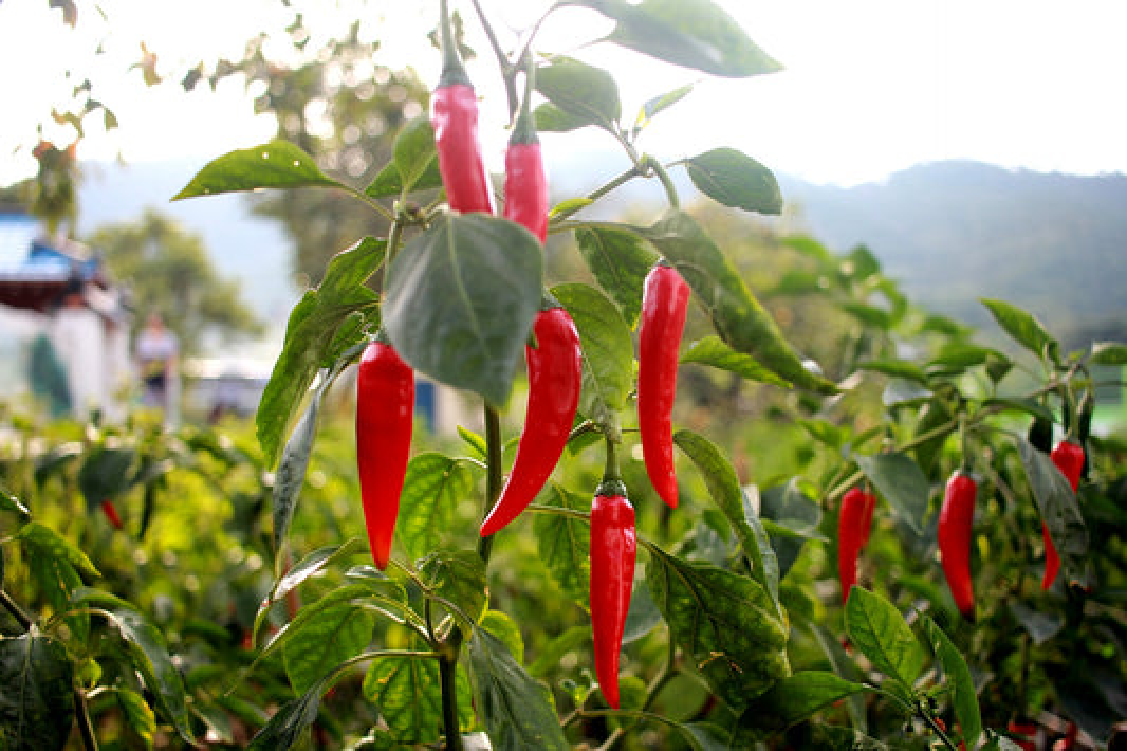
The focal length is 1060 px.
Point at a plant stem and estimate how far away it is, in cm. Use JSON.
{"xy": [491, 472], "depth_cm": 46.0}
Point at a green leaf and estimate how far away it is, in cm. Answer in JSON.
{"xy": [316, 339], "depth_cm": 42.3}
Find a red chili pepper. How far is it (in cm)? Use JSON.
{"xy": [660, 373], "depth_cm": 42.2}
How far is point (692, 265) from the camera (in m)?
0.377
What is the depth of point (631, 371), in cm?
44.2
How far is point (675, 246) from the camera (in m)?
0.381
